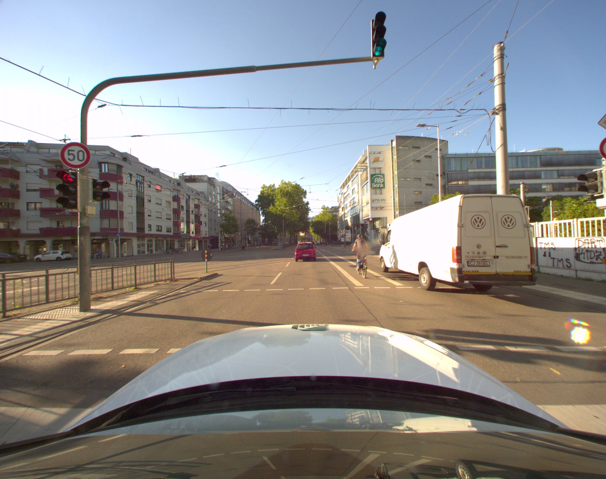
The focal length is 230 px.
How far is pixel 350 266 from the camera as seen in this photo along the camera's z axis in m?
12.9

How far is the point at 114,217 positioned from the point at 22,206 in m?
12.3

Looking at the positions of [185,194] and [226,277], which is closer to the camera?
[226,277]

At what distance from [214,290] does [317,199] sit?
16546 millimetres

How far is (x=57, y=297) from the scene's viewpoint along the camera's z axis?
23.5ft

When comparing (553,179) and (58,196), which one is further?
(553,179)

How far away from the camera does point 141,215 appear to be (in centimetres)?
4170

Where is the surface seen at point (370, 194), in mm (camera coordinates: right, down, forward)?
(15996, -10880, 57383)

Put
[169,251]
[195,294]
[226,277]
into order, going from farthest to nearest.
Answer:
[169,251] → [226,277] → [195,294]

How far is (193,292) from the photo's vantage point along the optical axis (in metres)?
6.83

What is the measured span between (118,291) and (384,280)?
355 inches

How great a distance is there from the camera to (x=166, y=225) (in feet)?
161

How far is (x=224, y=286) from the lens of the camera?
24.7 feet

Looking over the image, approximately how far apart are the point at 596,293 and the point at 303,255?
43.5 ft

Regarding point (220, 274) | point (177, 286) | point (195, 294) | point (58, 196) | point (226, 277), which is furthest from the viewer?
point (58, 196)

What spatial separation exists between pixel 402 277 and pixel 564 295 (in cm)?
413

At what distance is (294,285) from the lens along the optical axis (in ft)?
24.6

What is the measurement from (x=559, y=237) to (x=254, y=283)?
10.9 meters

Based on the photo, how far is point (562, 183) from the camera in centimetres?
5467

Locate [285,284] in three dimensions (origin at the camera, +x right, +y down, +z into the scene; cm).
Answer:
(-76, 157, 780)

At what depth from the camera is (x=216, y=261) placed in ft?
64.8

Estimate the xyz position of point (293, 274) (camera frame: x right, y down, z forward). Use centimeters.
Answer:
(-59, 157, 992)

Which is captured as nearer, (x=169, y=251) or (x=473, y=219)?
(x=473, y=219)
